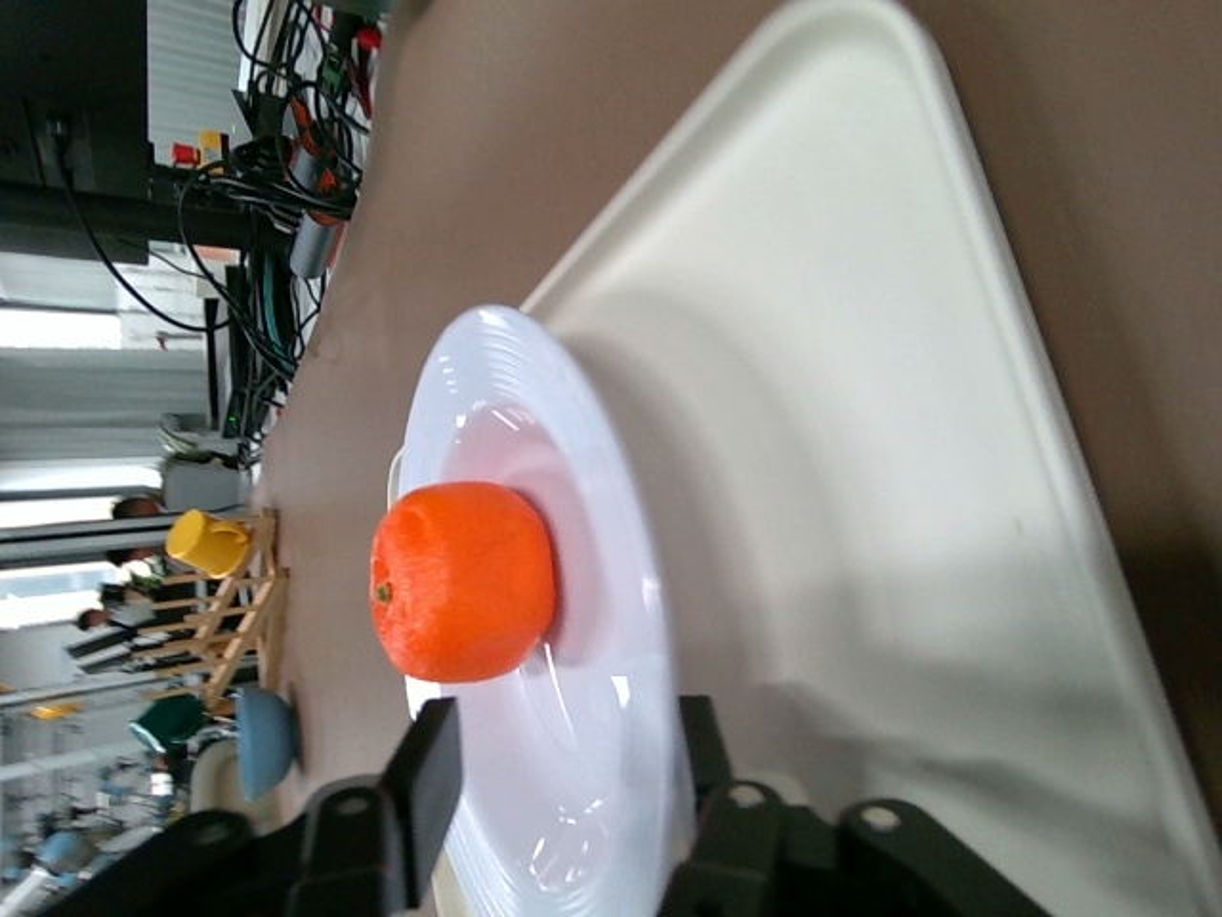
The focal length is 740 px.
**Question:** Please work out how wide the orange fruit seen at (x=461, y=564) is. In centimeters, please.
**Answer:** 6.6 cm or so.

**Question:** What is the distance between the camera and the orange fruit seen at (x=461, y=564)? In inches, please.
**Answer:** It's roughly 9.7 in from the lens.

